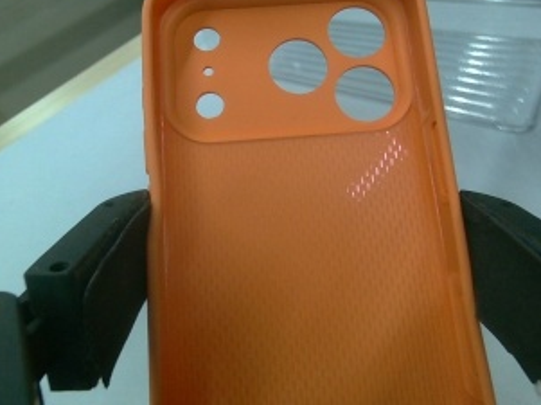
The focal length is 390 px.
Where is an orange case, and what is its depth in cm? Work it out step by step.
Location: (310, 292)
Edge pixels: (152, 192), (455, 185)
Apparent span = √((455 - 152)² + (192 - 185)²) = 303 px
Real span ≈ 6.8 cm
Distance from the camera = focal length × real span / apparent span = 390 × 6.8 / 303 = 8.8 cm
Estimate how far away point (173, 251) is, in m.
0.09
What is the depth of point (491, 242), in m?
0.08
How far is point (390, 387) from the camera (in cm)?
8.4
